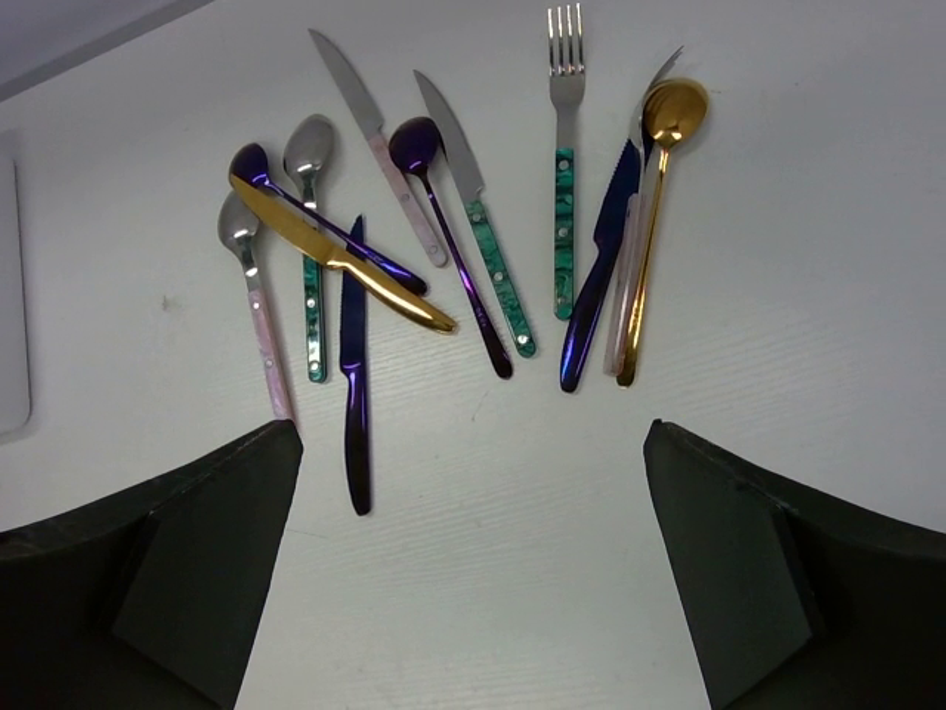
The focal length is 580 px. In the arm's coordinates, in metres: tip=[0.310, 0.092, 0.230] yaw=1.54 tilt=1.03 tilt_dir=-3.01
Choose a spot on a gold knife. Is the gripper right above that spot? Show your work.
Gold knife: pixel (340, 266)
Going straight down, the gripper lands at: (568, 437)
Gap right in the picture ≈ -0.158 m
Gap up in the picture ≈ 0.122 m
Picture right, in the arm's axes = (cos(yaw), sin(yaw)) = (cos(1.54), sin(1.54)) = (0.031, 1.000)
Picture up, in the arm's axes = (-sin(yaw), cos(yaw)) = (-1.000, 0.031)
Move = gap right × picture right + gap up × picture up = -0.158 × (0.031, 1.000) + 0.122 × (-1.000, 0.031) = (-0.127, -0.154) m
Goal = tip + move = (0.310, 0.092) + (-0.127, -0.154) = (0.183, -0.062) m
Length of the move = √((-0.127)² + (-0.154)²) = 0.200 m
Lined up (within 0.02 m)? 0.200 ≥ 0.02, so no
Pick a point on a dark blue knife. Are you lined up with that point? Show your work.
Dark blue knife: pixel (355, 385)
Going straight down, the gripper lands at: (568, 437)
Gap right in the picture ≈ -0.146 m
Gap up in the picture ≈ 0.038 m
Picture right, in the arm's axes = (cos(yaw), sin(yaw)) = (cos(1.54), sin(1.54)) = (0.031, 1.000)
Picture up, in the arm's axes = (-sin(yaw), cos(yaw)) = (-1.000, 0.031)
Move = gap right × picture right + gap up × picture up = -0.146 × (0.031, 1.000) + 0.038 × (-1.000, 0.031) = (-0.043, -0.145) m
Goal = tip + move = (0.310, 0.092) + (-0.043, -0.145) = (0.267, -0.053) m
Length of the move = √((-0.043)² + (-0.145)²) = 0.151 m
Lined up (within 0.02 m)? 0.151 ≥ 0.02, so no
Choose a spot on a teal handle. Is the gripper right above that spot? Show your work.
Teal handle: pixel (563, 178)
Going straight down, the gripper lands at: (568, 437)
Gap right in the picture ≈ 0.003 m
Gap up in the picture ≈ 0.170 m
Picture right, in the arm's axes = (cos(yaw), sin(yaw)) = (cos(1.54), sin(1.54)) = (0.031, 1.000)
Picture up, in the arm's axes = (-sin(yaw), cos(yaw)) = (-1.000, 0.031)
Move = gap right × picture right + gap up × picture up = 0.003 × (0.031, 1.000) + 0.170 × (-1.000, 0.031) = (-0.170, 0.008) m
Goal = tip + move = (0.310, 0.092) + (-0.170, 0.008) = (0.140, 0.100) m
Length of the move = √((-0.170)² + 0.008²) = 0.170 m
Lined up (within 0.02 m)? 0.170 ≥ 0.02, so no
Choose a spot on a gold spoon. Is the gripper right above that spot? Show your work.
Gold spoon: pixel (658, 193)
Going straight down, the gripper lands at: (568, 437)
Gap right in the picture ≈ 0.062 m
Gap up in the picture ≈ 0.153 m
Picture right, in the arm's axes = (cos(yaw), sin(yaw)) = (cos(1.54), sin(1.54)) = (0.031, 1.000)
Picture up, in the arm's axes = (-sin(yaw), cos(yaw)) = (-1.000, 0.031)
Move = gap right × picture right + gap up × picture up = 0.062 × (0.031, 1.000) + 0.153 × (-1.000, 0.031) = (-0.151, 0.067) m
Goal = tip + move = (0.310, 0.092) + (-0.151, 0.067) = (0.159, 0.159) m
Length of the move = √((-0.151)² + 0.067²) = 0.165 m
Lined up (within 0.02 m)? 0.165 ≥ 0.02, so no
